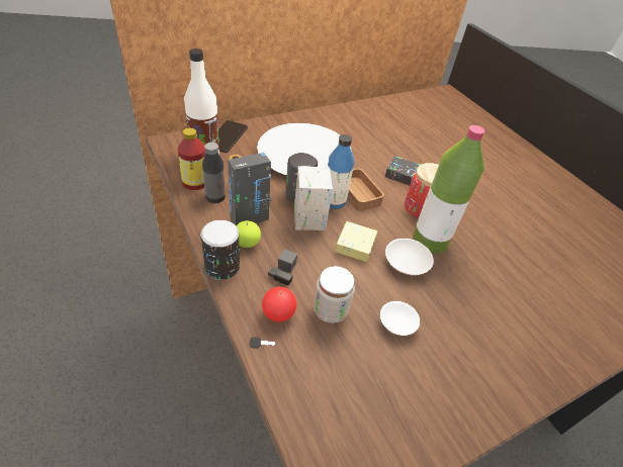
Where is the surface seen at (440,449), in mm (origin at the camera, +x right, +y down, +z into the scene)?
(213, 356, 723)

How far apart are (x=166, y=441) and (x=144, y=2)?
4.398ft

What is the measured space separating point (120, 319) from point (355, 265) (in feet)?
4.030

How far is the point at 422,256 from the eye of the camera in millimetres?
1013

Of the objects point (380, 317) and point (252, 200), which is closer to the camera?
point (380, 317)

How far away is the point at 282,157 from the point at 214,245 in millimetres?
472

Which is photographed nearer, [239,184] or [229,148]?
[239,184]

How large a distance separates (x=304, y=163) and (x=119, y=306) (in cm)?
121.1

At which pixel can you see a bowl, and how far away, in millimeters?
[409,257], 1015 millimeters

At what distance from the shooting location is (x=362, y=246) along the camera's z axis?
99.1 centimetres

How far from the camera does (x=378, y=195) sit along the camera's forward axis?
1144 millimetres

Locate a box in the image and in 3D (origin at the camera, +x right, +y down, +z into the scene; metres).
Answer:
(402, 170), at (0.249, -0.174, 1.207)

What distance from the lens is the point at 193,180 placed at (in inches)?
42.83

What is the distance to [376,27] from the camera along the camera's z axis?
1.433 meters

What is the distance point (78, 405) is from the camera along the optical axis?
1.544 m

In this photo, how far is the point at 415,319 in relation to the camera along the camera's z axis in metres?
0.880

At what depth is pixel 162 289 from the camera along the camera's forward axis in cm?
192.1

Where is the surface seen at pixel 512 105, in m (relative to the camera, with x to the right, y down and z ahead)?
(0.666, -0.424, 1.454)

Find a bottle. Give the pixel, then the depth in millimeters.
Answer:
(213, 174), 1020 millimeters

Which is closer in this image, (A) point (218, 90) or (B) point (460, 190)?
(B) point (460, 190)
